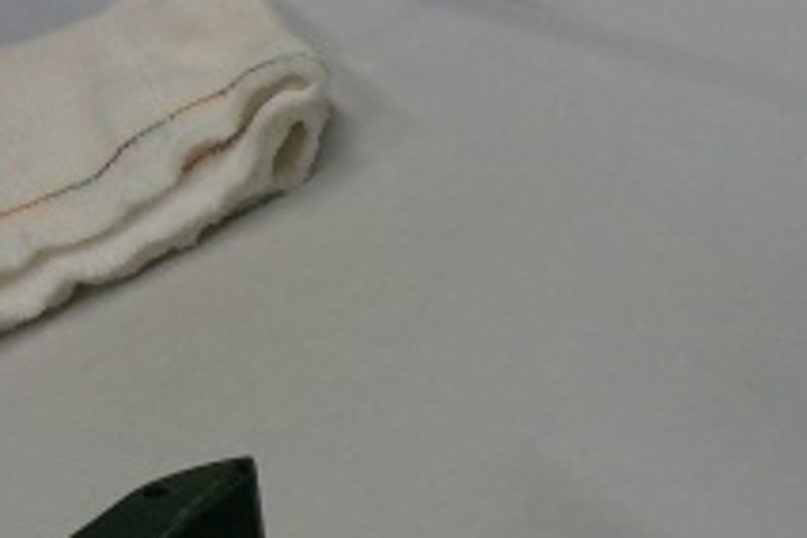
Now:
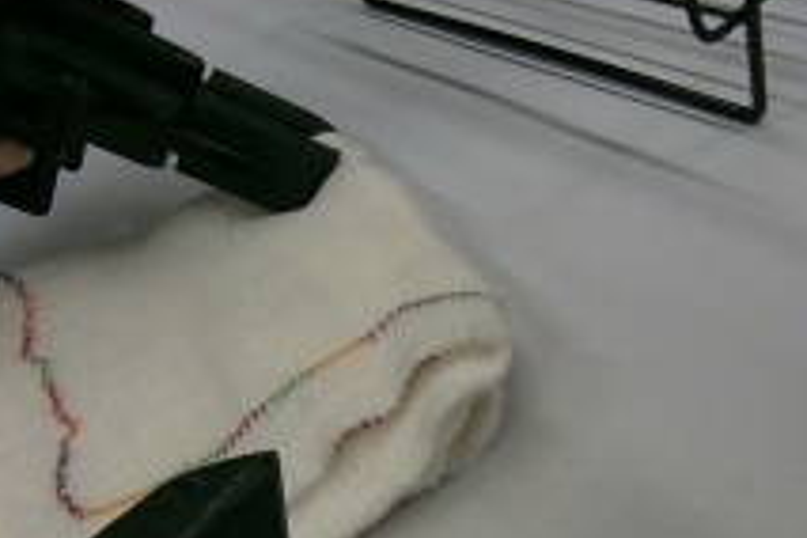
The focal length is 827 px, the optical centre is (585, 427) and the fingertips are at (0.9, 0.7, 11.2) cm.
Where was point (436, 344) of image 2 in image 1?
[268, 87]
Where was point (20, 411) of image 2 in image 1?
out of view
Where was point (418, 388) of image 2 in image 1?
[253, 118]
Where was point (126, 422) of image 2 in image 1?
[27, 162]
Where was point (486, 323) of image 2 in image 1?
[307, 70]
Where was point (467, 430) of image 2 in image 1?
[290, 149]
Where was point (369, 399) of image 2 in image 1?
[216, 129]
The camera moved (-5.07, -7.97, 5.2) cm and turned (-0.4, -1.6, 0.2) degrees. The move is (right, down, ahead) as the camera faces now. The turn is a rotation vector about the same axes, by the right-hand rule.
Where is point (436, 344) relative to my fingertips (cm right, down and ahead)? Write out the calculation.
In image 1: (268, 87)
Lens distortion: small
With the camera's turn undone = (268, 87) rotated by (0.4, 1.6, -0.2) degrees = (292, 85)
Shift in y = 85 − 344 = -259 px
Pixels from centre = 85 − 427 = -342 px
Depth = (focal length × move down − pixels from centre × move ahead) ÷ shift = (827 × (-7.97) − (-342) × 5.2) ÷ (-259) = (-6591.19 − (-1778.4)) ÷ (-259) = -4812.79 ÷ (-259) = 18.6 cm
Right of the camera = (x − centre x) × depth ÷ focal length = (436 − 585) × 18.6 ÷ 827 = -3.4 cm
Down from the camera = (y − centre y) × depth ÷ focal length = (344 − 427) × 18.6 ÷ 827 = -1.9 cm
From the fingertips = (right, down, depth) − fingertips = (-3.4, -1.9, 18.6) − (0.9, 0.7, 11.2) = (-4.3, -2.6, 7.4) cm
Between the fingers? no
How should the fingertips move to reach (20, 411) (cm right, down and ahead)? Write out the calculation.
In image 1: out of view, so can't triangulate
Estimated depth ≈ 20.9 cm
Right of the camera = (x − centre x) × depth ÷ focal length = (20 − 585) × 20.9 ÷ 827 = -14.3 cm
Down from the camera = (y − centre y) × depth ÷ focal length = (411 − 427) × 20.9 ÷ 827 = -0.4 cm
From the fingertips = (right, down, depth) − fingertips = (-14.3, -0.4, 20.9) − (0.9, 0.7, 11.2) = (-15.2, -1.1, 9.7) cm
Between the fingers? no
